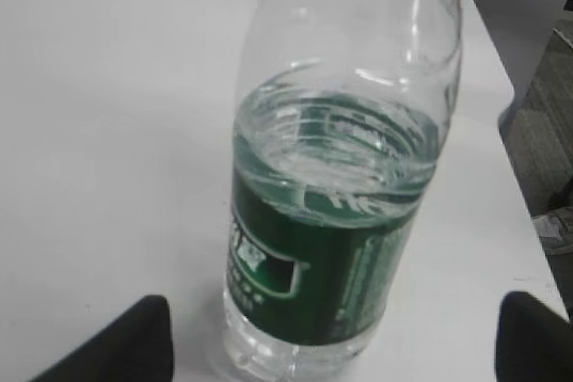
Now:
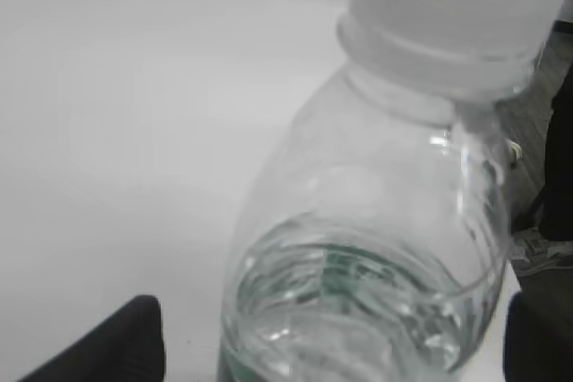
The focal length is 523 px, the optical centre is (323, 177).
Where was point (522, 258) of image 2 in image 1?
[554, 236]
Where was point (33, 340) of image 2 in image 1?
[88, 200]
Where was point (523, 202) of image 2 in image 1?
[558, 183]
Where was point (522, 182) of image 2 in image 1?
[558, 165]
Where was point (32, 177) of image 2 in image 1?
[87, 86]
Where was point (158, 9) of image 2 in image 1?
out of view
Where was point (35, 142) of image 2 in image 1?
[90, 60]
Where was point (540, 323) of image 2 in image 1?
on the gripper
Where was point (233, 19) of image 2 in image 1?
out of view
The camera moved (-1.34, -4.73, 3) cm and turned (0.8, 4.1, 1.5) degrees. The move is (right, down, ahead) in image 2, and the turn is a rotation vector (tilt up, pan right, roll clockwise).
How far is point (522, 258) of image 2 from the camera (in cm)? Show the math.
Match in image 1: (554, 236)
Lens distortion: small
Corrected for the turn = (554, 236) rotated by (-0.8, -4.1, -1.5) degrees = (512, 236)
Parallax in y = 236 - 258 = -22 px
Pixels from centre = 236 - 177 = 59 px
Depth = (focal length * move down - pixels from centre * move ahead) / parallax = (523 * (-4.73) - 59 * 3) / (-22) = (-2473.79 - 177) / (-22) = -2650.79 / (-22) = 120.5 cm
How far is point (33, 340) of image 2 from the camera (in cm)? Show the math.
Match in image 1: (88, 200)
Lens distortion: small
Corrected for the turn = (88, 200) rotated by (-0.8, -4.1, -1.5) degrees = (42, 215)
Parallax in y = 215 - 340 = -125 px
Pixels from centre = 215 - 177 = 38 px
Depth = (focal length * move down - pixels from centre * move ahead) / parallax = (523 * (-4.73) - 38 * 3) / (-125) = (-2473.79 - 114) / (-125) = -2587.79 / (-125) = 20.7 cm
